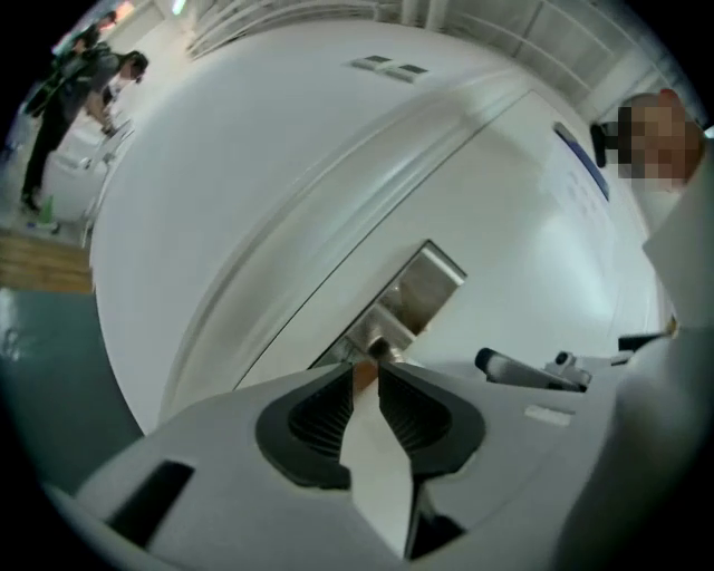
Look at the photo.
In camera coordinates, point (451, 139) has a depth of 0.199 meters.
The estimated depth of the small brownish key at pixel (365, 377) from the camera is 0.185 meters.
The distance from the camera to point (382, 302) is 0.187 meters.
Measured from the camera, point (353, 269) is 0.195 meters away.
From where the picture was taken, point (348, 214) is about 0.195 meters away.
